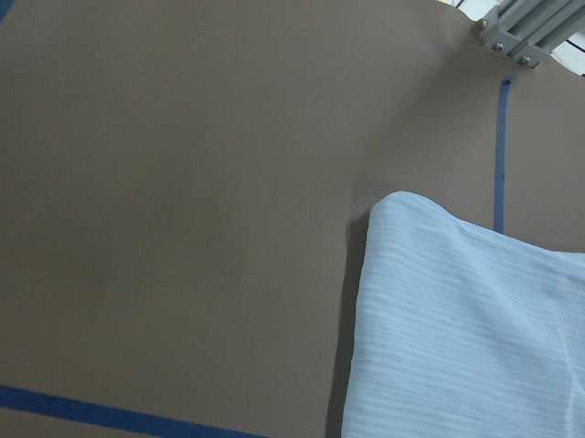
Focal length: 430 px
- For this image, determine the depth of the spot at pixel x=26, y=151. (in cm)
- About 25 cm.
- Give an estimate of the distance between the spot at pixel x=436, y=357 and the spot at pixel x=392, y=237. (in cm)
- I'd say 9 cm.
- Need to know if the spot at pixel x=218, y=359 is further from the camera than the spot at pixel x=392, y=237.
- no
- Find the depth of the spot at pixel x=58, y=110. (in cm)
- Depth: 27 cm.
